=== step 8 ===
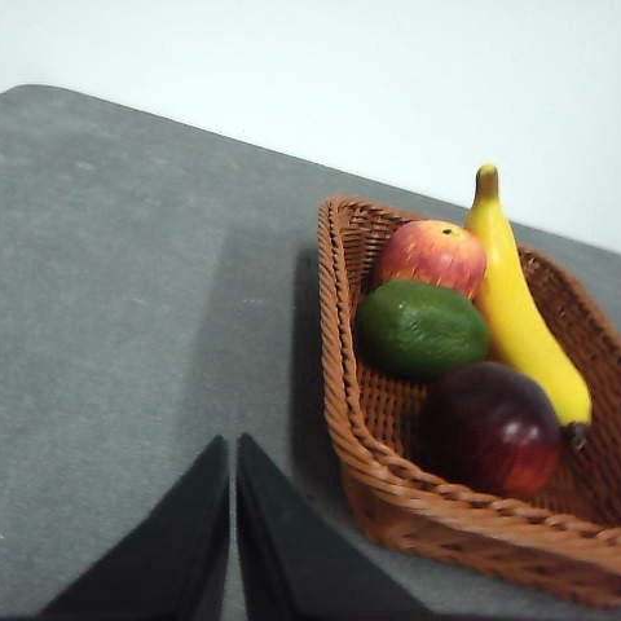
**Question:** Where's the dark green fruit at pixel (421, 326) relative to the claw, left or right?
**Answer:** Right, that's it.

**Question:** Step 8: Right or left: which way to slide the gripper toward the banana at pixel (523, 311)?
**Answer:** Easy: right.

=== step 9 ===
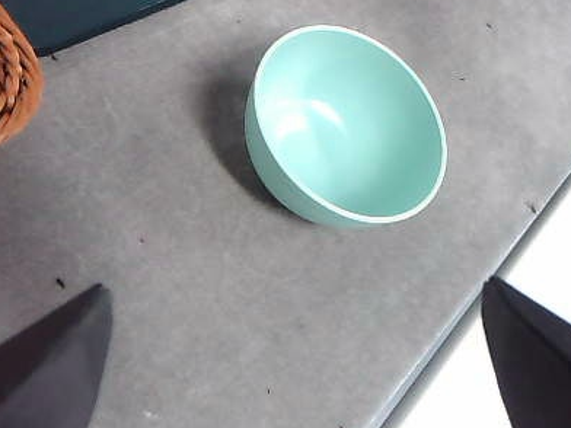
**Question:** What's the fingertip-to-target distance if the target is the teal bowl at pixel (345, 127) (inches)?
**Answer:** It measures 11.7 inches.

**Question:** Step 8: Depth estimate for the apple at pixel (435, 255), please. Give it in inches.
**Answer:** The camera is 14.7 inches from the apple at pixel (435, 255).

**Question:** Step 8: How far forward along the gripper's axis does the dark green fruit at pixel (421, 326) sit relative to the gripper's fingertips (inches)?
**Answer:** Something like 7.8 inches.

